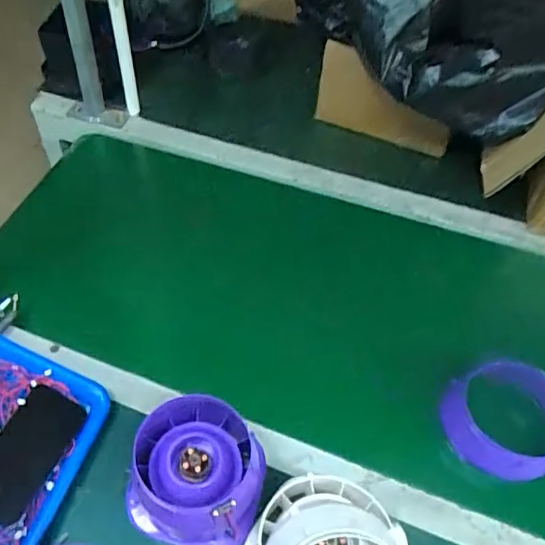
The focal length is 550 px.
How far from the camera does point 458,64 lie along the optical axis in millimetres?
729

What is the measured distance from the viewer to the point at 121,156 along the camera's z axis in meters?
0.953

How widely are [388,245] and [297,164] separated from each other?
7.60 inches

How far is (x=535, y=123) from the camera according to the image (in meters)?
0.782

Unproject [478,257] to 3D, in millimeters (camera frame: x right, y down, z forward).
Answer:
(305, -20, 869)

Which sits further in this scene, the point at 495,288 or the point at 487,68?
the point at 495,288

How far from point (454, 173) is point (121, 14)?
573mm

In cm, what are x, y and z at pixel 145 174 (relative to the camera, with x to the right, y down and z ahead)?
(-22.0, -16.8, 93.9)

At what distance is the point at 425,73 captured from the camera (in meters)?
0.734

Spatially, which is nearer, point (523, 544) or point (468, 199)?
point (523, 544)

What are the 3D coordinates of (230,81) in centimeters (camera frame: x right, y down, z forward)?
(-7.9, -34.0, 100.8)

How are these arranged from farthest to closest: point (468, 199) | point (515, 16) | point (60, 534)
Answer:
1. point (468, 199)
2. point (515, 16)
3. point (60, 534)

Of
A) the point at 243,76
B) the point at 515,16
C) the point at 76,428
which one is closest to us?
the point at 76,428

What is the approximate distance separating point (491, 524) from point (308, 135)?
2.229 feet

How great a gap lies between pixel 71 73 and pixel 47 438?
0.664 m

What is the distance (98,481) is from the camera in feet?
1.836

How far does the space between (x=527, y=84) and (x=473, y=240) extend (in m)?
0.219

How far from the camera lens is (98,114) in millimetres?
953

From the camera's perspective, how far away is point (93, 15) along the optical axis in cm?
93.1

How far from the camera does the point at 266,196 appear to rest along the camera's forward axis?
87.4 cm

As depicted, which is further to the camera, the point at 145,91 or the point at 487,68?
the point at 145,91

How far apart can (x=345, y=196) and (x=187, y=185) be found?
25.2 centimetres

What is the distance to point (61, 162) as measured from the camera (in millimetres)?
1001
